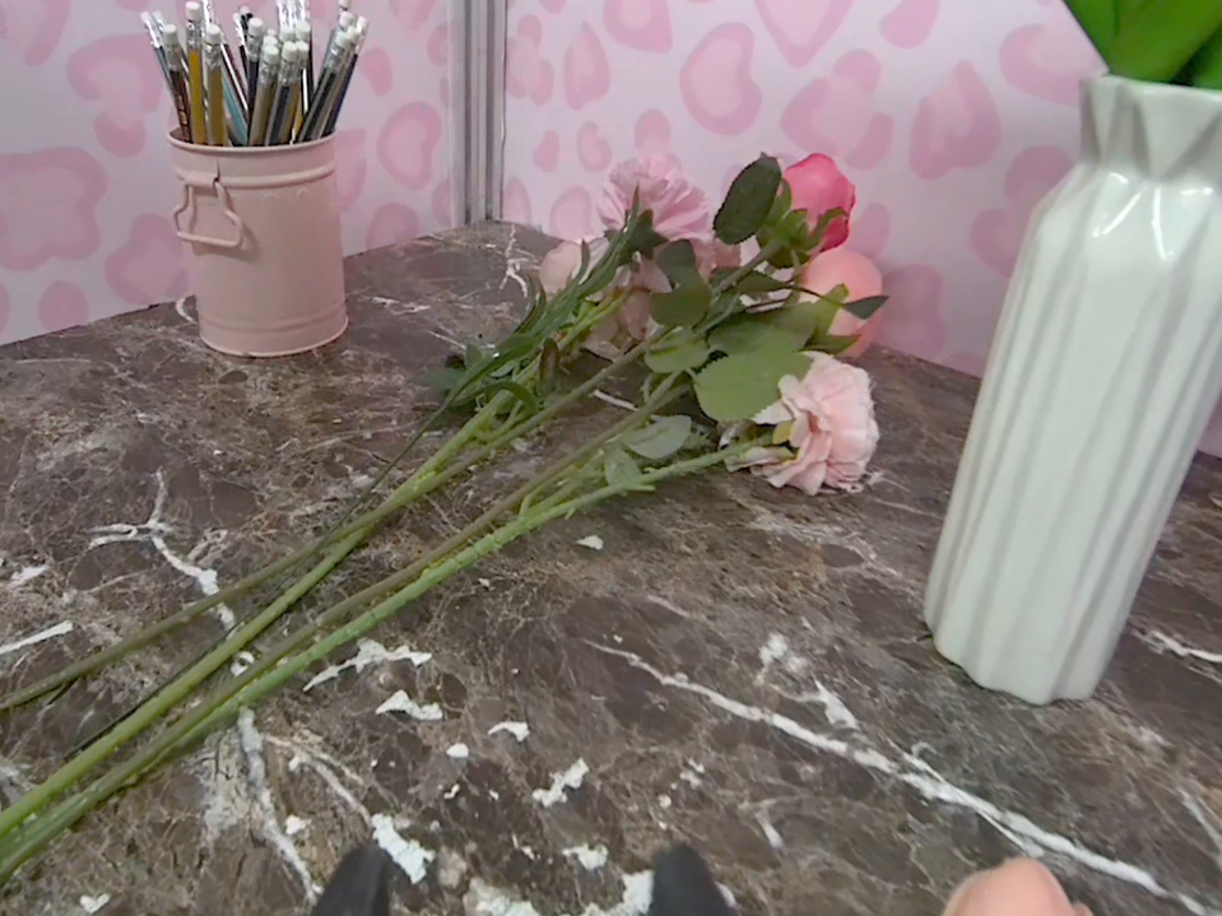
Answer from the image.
How far from the camera would you say the white ribbed vase is? Measure in cm. Roughly is fine.
Answer: In camera coordinates, the white ribbed vase has a depth of 24 centimetres.
Depth reading at the magenta bud? Measure in cm. Roughly is fine.
Answer: The picture puts the magenta bud at a depth of 48 centimetres.
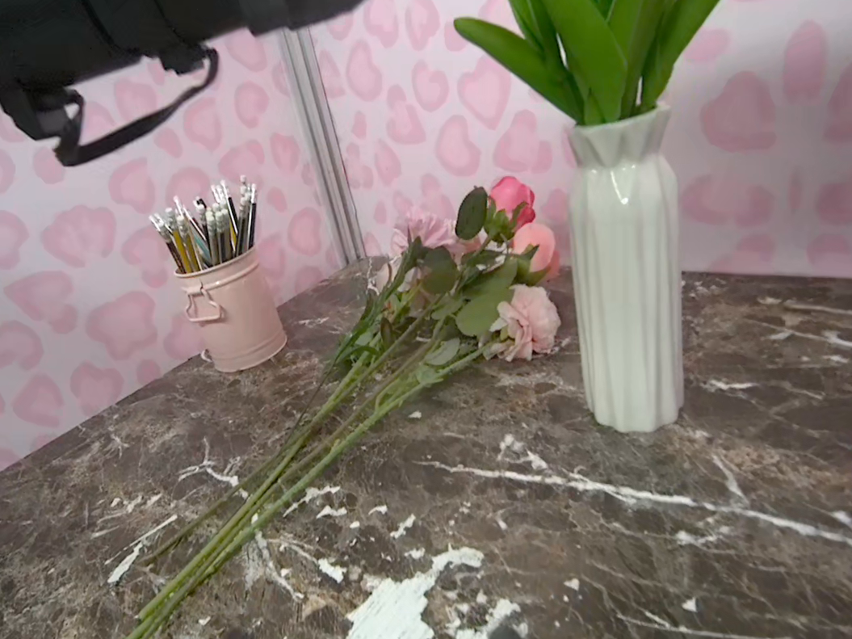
How far from the camera would you say the white ribbed ceramic vase is? Measure in cm. Roughly is fine.
Answer: In camera coordinates, the white ribbed ceramic vase has a depth of 32 centimetres.
Depth reading at the dark marble worktop? Measure in cm. Roughly is fine.
Answer: The picture puts the dark marble worktop at a depth of 28 centimetres.
